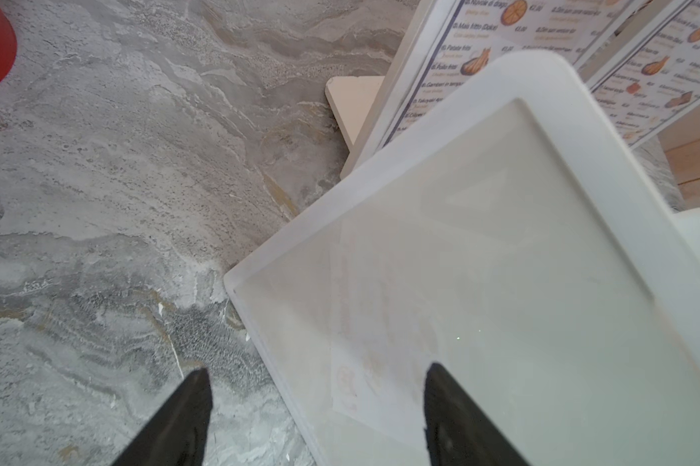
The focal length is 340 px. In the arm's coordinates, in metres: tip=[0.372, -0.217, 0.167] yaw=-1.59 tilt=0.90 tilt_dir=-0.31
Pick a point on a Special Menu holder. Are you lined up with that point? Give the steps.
Special Menu holder: pixel (676, 36)
Spot straight below the gripper: (241, 352)
Offset right in the image ≈ 0.311 m
Offset up in the image ≈ 0.218 m
Image right, in the arm's axes = (cos(yaw), sin(yaw)) = (cos(-1.59), sin(-1.59)) = (-0.019, -1.000)
Image up, in the arm's axes = (-sin(yaw), cos(yaw)) = (1.000, -0.019)
Move = offset right × image right + offset up × image up = 0.311 × (-0.019, -1.000) + 0.218 × (1.000, -0.019) = (0.212, -0.315) m
New position = tip + move = (0.372, -0.217) + (0.212, -0.315) = (0.584, -0.532) m
Length of the move = √(0.212² + (-0.315)²) = 0.380 m
Lined up (within 0.02 m)? 0.380 ≥ 0.02, so no
